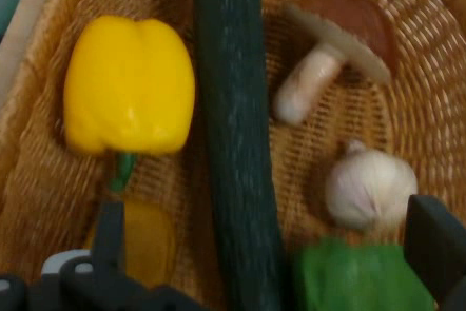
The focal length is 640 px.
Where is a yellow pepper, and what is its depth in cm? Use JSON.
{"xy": [130, 78], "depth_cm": 33.1}
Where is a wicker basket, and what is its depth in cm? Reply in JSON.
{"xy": [34, 199], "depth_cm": 35.9}
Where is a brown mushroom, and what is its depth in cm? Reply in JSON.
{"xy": [352, 31], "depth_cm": 35.2}
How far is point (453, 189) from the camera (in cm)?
36.6
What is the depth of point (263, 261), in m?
0.328
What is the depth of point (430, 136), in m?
0.394
